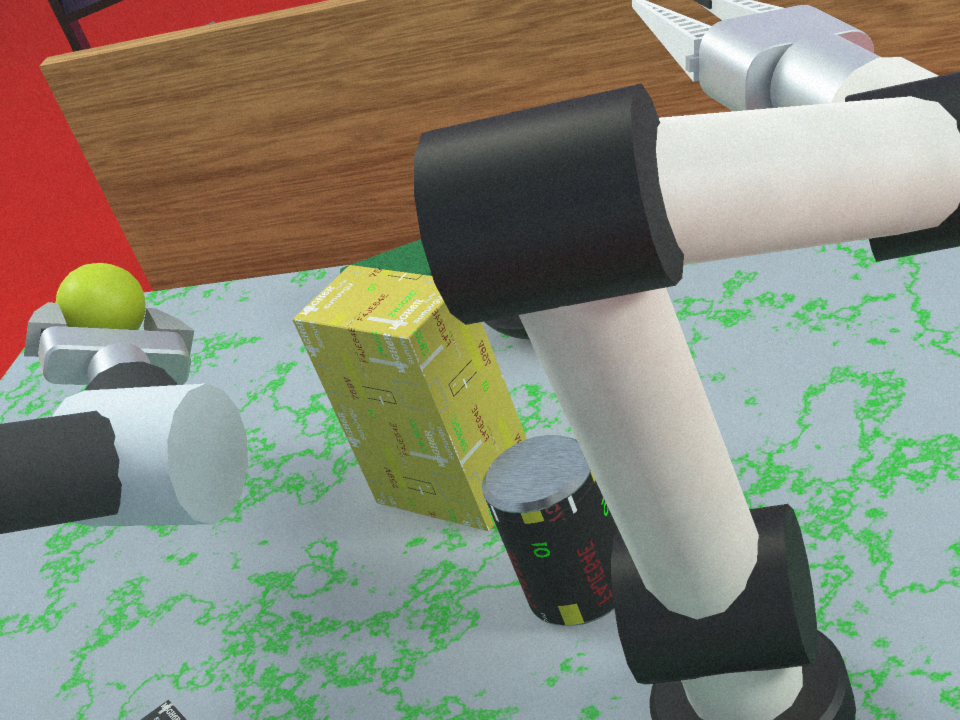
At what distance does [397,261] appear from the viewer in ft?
5.058

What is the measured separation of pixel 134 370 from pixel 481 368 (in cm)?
24.9

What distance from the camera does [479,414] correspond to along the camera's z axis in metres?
1.224

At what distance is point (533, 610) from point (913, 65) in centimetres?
44.3

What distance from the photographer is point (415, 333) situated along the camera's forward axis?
116.0 centimetres

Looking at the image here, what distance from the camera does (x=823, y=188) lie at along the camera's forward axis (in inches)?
31.57

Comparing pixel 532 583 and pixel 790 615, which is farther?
pixel 532 583

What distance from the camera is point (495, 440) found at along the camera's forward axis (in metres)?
1.242

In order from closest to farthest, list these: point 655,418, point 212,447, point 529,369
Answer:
point 655,418
point 212,447
point 529,369

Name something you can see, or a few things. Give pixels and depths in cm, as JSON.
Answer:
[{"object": "can", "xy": [554, 528], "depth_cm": 109.0}]

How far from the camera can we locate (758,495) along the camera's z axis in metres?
1.190

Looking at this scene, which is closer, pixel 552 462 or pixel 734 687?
pixel 734 687

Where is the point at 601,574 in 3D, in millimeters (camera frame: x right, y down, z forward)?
(79, 139, 1121)

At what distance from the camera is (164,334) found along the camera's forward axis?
52.62 inches

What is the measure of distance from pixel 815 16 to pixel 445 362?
0.343 m

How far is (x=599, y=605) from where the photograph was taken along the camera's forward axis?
3.709 ft

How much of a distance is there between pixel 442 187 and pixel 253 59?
104.5 centimetres

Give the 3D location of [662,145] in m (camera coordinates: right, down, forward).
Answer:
(0.080, -0.094, 0.760)
